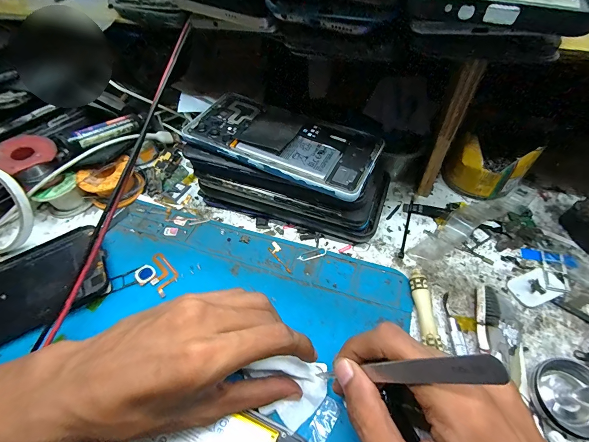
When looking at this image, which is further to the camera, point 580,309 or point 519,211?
point 519,211

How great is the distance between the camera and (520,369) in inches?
7.79

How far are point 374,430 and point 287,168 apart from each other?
6.58 inches

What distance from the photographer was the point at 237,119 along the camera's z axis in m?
0.262

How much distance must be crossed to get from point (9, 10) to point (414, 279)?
1.538 ft

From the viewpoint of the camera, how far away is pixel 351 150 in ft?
0.783

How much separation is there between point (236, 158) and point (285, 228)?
0.268ft

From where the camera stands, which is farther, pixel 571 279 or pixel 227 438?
pixel 571 279

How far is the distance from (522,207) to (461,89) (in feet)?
0.463

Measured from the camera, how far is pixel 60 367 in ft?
0.525

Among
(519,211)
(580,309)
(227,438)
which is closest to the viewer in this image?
(227,438)

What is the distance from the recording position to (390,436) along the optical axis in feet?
0.440

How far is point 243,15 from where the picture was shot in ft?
0.641

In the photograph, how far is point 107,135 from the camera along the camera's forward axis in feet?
1.014

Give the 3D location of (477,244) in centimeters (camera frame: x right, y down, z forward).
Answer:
(16.0, 2.0, 26.1)

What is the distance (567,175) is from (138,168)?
45.0 centimetres

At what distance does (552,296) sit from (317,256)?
18.1 centimetres

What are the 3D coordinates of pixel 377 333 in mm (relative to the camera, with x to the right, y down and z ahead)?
(42, 56, 150)

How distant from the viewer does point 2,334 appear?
234 mm

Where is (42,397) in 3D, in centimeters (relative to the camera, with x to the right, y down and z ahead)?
(-12.8, 9.0, 15.2)

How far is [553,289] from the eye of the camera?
0.229 m

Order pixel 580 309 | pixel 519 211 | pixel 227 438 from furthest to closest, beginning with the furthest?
pixel 519 211, pixel 580 309, pixel 227 438
